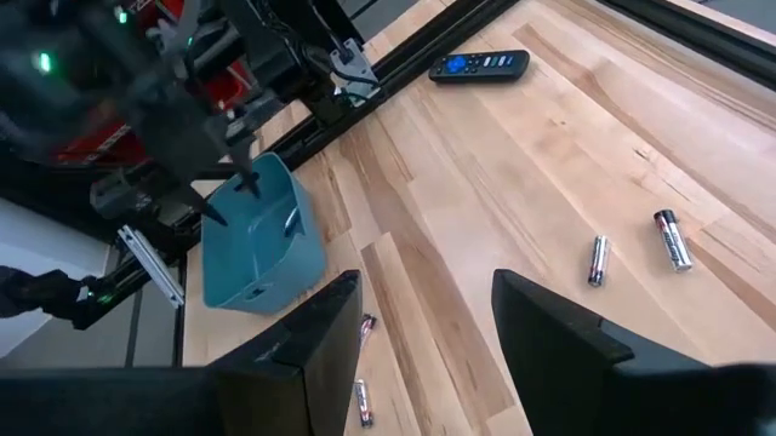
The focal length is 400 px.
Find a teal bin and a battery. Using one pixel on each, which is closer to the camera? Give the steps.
Teal bin: at (262, 254), depth ≈ 57.6 cm
Battery: at (663, 217), depth ≈ 32.0 cm
Comparison: 32.0 < 57.6
Closer to the camera: battery
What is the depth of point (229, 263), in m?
0.535
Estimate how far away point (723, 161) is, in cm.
32.6
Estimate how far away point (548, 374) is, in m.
0.076
